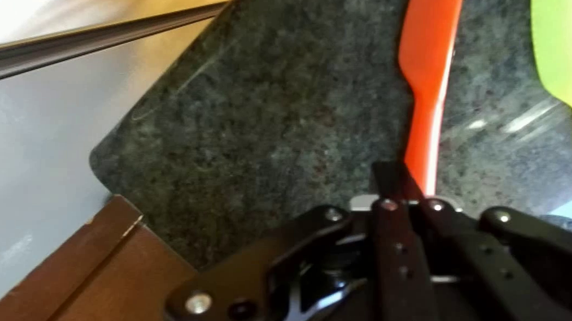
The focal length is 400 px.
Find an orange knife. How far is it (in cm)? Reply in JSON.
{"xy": [434, 42], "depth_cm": 17.4}
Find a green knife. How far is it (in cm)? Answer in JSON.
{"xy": [568, 53], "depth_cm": 17.0}
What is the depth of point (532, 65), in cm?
17.6
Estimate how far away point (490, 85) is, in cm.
18.2
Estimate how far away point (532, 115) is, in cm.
18.5
